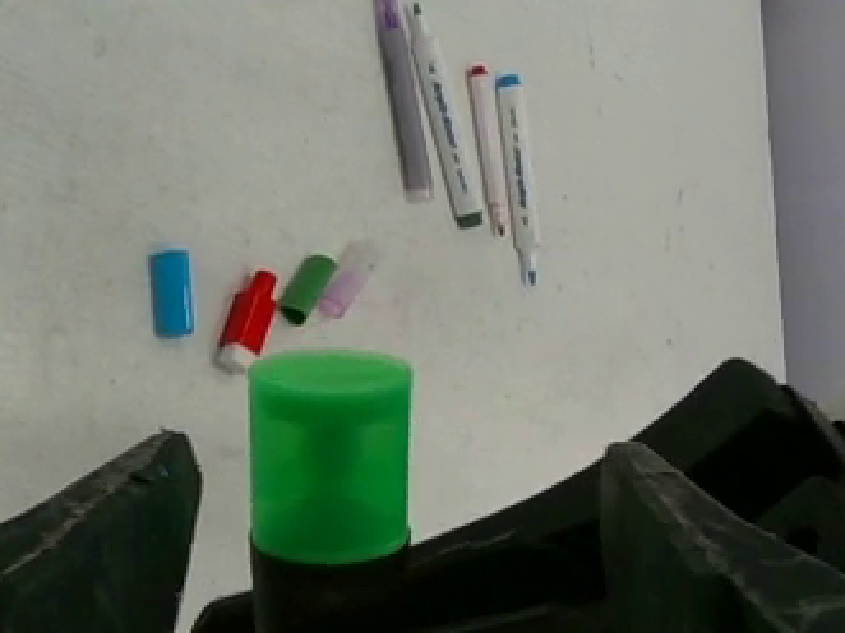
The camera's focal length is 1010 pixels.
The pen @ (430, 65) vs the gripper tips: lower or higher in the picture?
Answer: higher
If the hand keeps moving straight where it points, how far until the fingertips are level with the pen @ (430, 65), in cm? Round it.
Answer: 33 cm
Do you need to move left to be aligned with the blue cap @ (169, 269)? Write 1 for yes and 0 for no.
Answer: 1
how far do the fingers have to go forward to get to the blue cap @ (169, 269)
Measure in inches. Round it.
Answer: 7 in
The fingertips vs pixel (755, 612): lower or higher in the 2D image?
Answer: higher
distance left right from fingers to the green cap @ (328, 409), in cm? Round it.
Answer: left by 1 cm
